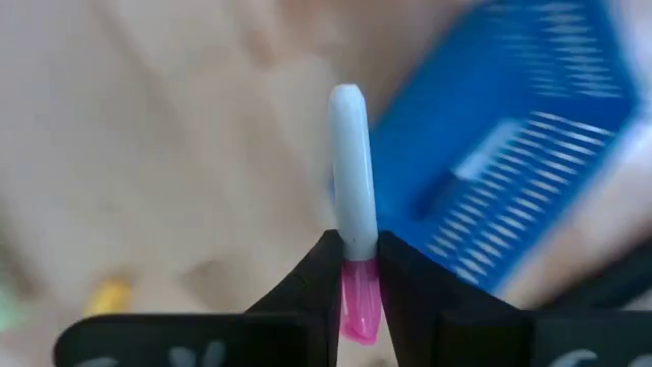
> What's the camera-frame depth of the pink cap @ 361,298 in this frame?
99 millimeters
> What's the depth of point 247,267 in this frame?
196 millimeters
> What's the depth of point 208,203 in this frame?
174 millimeters
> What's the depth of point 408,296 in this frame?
75 millimeters
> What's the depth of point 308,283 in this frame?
69 millimeters
